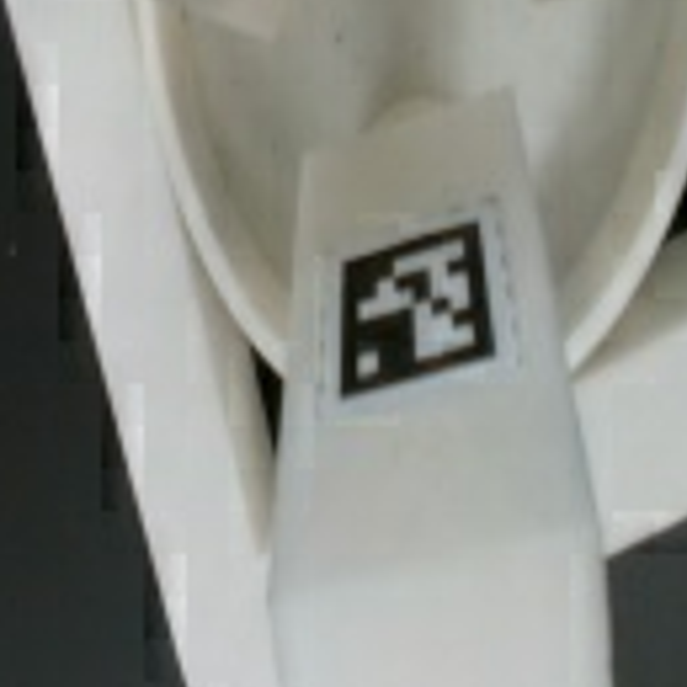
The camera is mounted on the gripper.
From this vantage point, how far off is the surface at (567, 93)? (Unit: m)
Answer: 0.166
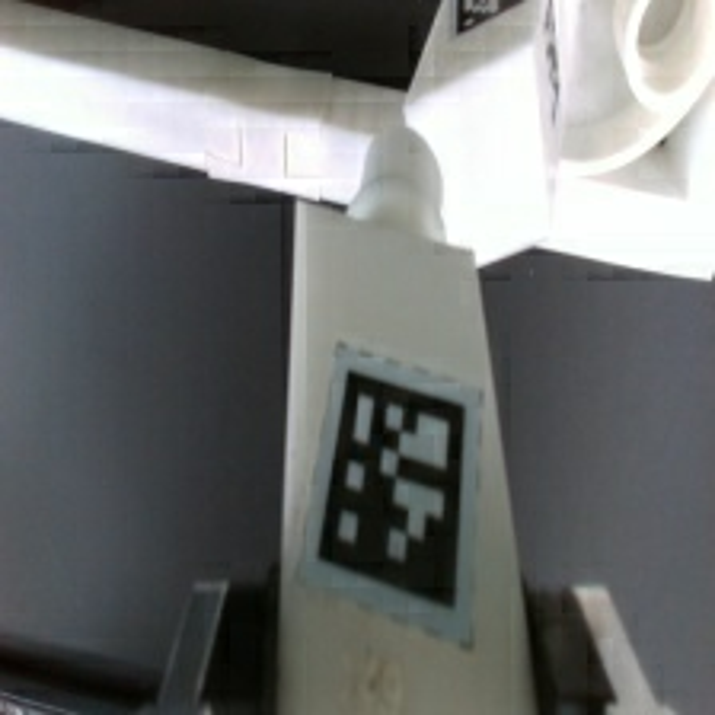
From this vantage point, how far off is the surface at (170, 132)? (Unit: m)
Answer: 0.223
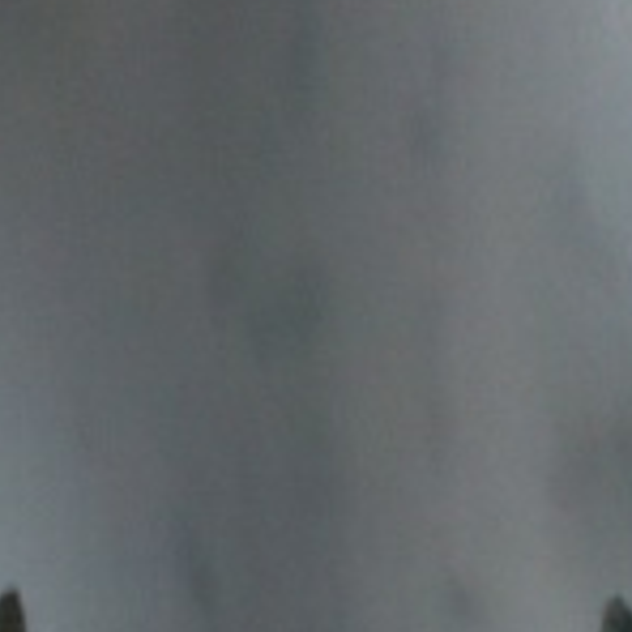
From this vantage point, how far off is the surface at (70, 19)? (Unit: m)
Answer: 0.146
